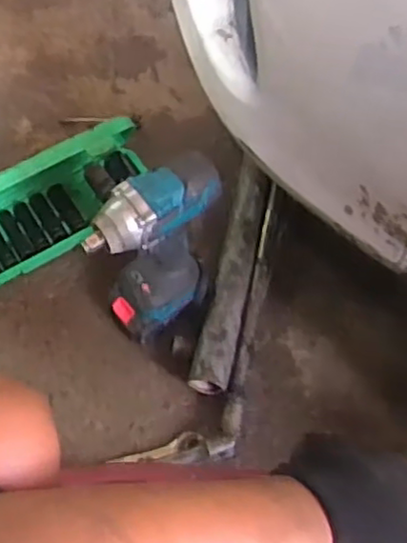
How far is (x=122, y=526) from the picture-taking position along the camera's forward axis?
0.32 meters

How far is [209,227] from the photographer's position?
90.5 centimetres

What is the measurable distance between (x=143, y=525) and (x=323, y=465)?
0.12 meters

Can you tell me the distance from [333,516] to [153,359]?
0.45 metres

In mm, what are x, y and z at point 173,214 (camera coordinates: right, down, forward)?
(-28, -54, 644)

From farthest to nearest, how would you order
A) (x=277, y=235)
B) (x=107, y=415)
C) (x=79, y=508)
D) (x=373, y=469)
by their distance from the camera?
(x=277, y=235) → (x=107, y=415) → (x=373, y=469) → (x=79, y=508)

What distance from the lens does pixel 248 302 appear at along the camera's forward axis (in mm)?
806

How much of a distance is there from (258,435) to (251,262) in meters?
0.21

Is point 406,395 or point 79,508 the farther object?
point 406,395

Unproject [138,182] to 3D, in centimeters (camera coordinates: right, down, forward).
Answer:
(-6.3, -8.6, 65.0)

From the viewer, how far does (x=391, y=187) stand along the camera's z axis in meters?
0.50

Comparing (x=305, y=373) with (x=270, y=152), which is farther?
(x=305, y=373)

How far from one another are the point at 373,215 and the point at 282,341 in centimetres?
30.2

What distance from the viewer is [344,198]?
568mm

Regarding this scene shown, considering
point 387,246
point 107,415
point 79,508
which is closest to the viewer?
point 79,508

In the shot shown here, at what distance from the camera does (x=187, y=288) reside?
0.80m

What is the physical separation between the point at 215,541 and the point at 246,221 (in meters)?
0.55

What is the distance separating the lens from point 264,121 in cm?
58.7

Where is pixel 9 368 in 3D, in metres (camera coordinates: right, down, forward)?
(-0.233, 0.116, 0.806)

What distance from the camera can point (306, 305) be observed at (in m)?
0.94

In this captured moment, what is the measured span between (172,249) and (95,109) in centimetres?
35.0

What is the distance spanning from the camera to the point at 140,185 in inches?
25.55
